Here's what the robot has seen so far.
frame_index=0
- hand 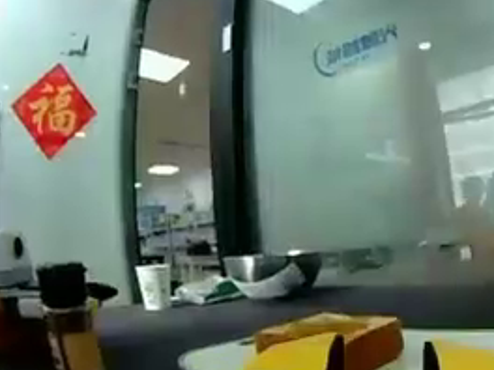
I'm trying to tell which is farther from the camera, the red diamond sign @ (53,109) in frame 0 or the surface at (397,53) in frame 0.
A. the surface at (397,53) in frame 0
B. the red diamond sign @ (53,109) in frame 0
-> B
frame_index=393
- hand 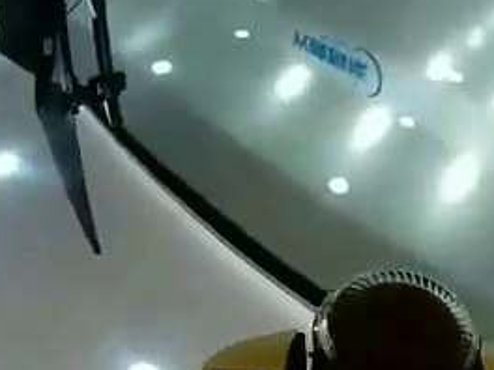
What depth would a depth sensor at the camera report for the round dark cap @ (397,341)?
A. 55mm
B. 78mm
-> B
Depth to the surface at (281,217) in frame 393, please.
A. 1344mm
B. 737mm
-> A
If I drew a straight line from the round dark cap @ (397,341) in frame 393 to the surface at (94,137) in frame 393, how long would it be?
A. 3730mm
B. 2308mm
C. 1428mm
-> B
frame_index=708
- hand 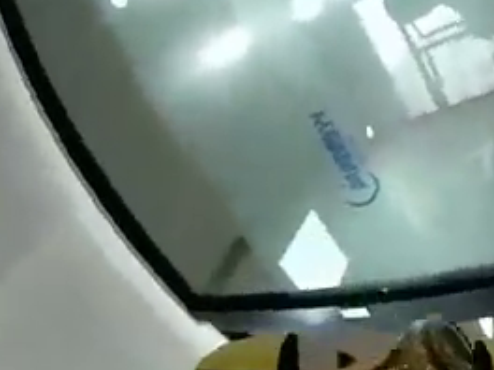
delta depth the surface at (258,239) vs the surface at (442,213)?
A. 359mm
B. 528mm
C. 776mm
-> A
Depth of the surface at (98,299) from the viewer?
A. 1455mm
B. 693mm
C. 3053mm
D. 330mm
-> A
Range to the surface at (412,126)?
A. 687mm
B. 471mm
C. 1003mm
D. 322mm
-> A
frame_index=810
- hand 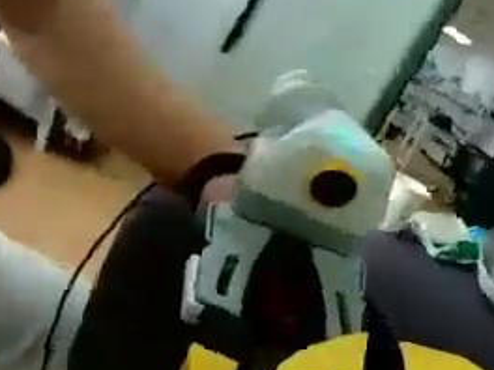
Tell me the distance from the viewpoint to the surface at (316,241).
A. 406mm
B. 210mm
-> B
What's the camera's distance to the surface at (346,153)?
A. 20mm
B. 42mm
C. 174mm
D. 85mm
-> C
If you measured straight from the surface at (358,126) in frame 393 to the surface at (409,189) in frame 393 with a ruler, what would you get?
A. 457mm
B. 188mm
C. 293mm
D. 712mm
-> B
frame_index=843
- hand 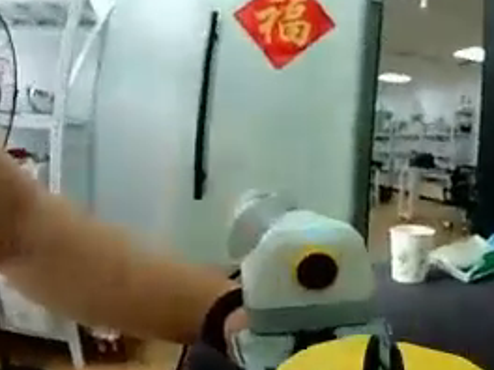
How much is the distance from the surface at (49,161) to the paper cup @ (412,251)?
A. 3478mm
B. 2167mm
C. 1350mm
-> C
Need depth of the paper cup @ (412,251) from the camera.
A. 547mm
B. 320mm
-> A
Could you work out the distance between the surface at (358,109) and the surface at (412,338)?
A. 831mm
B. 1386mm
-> B
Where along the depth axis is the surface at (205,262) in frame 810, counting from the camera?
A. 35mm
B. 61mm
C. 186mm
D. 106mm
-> C
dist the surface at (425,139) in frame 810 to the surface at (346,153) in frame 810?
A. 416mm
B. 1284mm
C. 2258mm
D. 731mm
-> B
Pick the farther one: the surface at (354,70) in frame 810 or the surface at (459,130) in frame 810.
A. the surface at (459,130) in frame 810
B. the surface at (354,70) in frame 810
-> B
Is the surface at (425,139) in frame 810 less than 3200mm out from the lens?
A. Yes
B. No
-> A
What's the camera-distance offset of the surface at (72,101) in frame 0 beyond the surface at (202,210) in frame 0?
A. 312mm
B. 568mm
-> A
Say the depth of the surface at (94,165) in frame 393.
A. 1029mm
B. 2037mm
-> B
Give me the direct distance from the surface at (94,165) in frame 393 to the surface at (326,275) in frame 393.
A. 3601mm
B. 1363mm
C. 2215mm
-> B
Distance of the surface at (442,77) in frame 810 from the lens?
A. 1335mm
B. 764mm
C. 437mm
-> A
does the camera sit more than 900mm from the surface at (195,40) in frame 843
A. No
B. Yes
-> B
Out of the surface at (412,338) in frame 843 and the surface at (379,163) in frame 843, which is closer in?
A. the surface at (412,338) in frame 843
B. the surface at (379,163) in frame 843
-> A
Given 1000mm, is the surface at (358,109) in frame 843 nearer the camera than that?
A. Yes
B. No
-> B
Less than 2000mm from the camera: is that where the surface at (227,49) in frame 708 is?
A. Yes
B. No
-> A
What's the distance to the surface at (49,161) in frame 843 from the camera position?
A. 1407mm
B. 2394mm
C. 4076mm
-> A
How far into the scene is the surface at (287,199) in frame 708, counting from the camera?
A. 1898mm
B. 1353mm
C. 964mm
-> C
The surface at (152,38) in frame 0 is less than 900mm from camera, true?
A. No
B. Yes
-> A
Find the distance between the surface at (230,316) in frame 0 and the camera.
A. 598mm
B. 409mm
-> A
